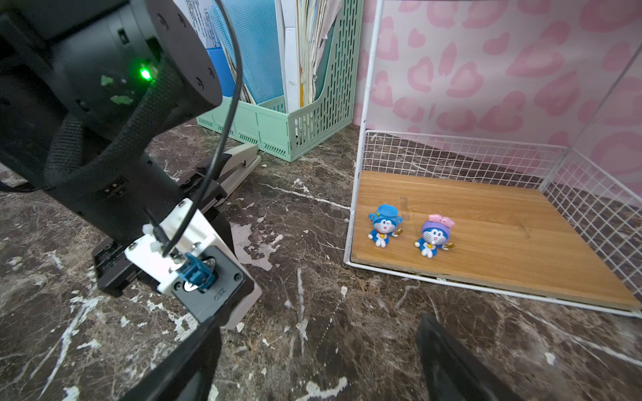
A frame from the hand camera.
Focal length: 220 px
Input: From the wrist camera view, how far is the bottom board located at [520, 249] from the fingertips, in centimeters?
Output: Around 30.5 centimeters.
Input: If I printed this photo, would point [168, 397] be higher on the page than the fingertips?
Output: No.
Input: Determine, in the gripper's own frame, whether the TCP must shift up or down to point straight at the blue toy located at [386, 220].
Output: Down.
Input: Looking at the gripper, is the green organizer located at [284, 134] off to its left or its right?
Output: Left.
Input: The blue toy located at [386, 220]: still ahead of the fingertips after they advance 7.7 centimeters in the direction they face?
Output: Yes.
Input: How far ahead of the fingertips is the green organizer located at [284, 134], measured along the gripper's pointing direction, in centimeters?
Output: Around 36.6 centimeters.
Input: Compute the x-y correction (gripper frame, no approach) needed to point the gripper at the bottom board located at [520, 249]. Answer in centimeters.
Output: 24.5 centimeters to the right / 8.4 centimeters down.
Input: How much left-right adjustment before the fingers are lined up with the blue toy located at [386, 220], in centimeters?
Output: 7.5 centimeters to the right.
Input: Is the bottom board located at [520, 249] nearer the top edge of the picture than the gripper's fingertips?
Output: Yes.
